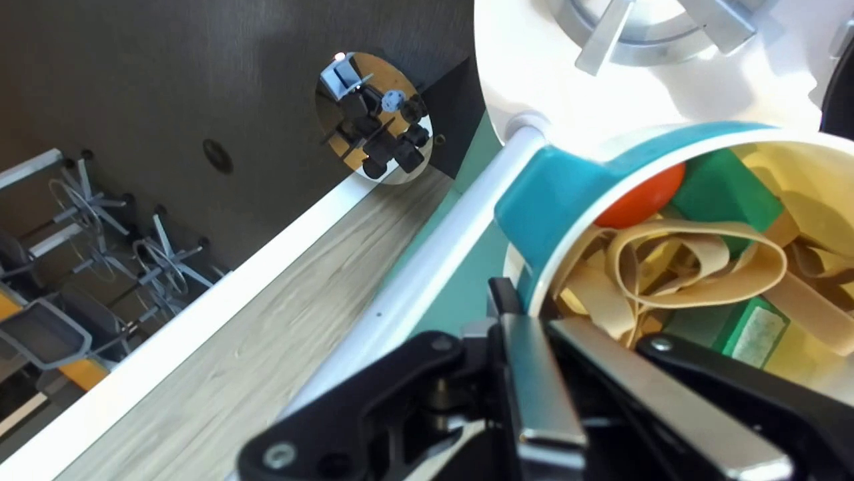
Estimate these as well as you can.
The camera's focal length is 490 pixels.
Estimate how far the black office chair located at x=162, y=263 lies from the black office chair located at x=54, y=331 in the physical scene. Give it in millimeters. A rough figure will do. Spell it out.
Nine hundred eight millimetres.

